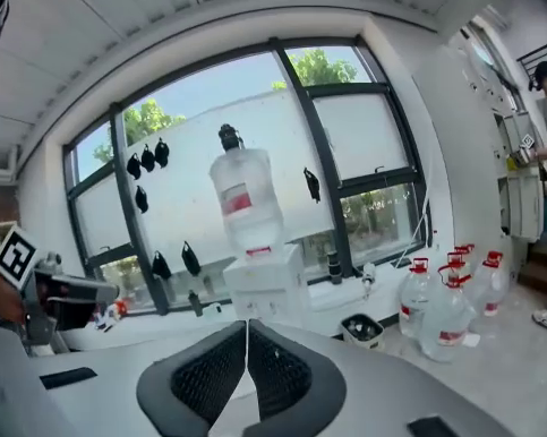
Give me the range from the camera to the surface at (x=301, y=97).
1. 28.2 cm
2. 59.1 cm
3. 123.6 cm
3. 123.6 cm
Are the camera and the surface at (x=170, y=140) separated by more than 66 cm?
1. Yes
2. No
1. Yes
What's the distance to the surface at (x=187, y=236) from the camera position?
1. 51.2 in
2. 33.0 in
1. 51.2 in
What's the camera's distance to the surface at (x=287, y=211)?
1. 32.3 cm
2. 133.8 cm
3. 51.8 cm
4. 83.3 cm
2. 133.8 cm
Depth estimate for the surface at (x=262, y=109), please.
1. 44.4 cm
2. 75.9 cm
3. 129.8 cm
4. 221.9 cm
3. 129.8 cm
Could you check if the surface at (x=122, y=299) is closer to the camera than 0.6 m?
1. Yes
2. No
2. No
